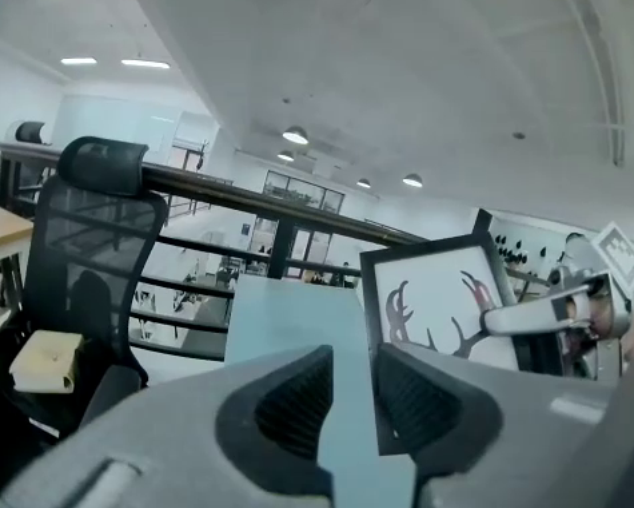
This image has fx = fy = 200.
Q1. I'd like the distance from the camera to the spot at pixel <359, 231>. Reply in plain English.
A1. Somewhere near 837mm.

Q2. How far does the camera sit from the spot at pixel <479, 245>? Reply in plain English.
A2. Close to 175mm.

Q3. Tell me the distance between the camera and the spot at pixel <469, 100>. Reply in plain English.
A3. Roughly 2255mm from the viewpoint.

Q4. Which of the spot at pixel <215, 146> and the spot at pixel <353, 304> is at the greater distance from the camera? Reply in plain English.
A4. The spot at pixel <215, 146>.

